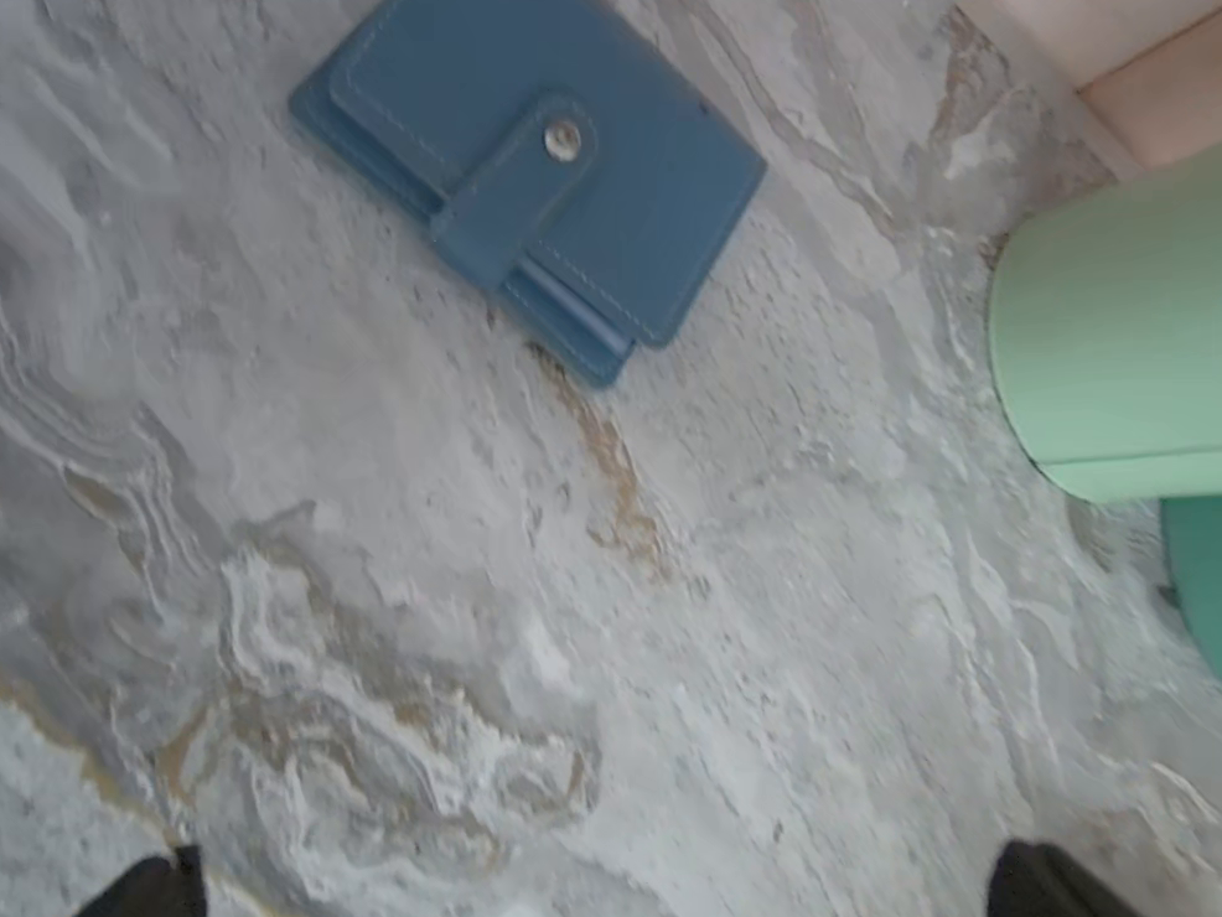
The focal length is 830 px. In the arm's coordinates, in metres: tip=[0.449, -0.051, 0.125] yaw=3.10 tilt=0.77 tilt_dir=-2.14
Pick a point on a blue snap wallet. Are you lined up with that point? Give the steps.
Blue snap wallet: at (497, 102)
Spot straight below the gripper: (388, 724)
Error right in the picture ≈ 0.017 m
Error up in the picture ≈ 0.139 m
Picture right, in the arm's axes = (cos(yaw), sin(yaw)) = (cos(3.10), sin(3.10)) = (-0.999, 0.042)
Picture up, in the arm's axes = (-sin(yaw), cos(yaw)) = (-0.042, -0.999)
Move = error right × picture right + error up × picture up = 0.017 × (-0.999, 0.042) + 0.139 × (-0.042, -0.999) = (-0.023, -0.138) m
Goal = tip + move = (0.449, -0.051) + (-0.023, -0.138) = (0.426, -0.189) m
Length of the move = √((-0.023)² + (-0.138)²) = 0.140 m
Lined up (within 0.02 m)? 0.140 ≥ 0.02, so no
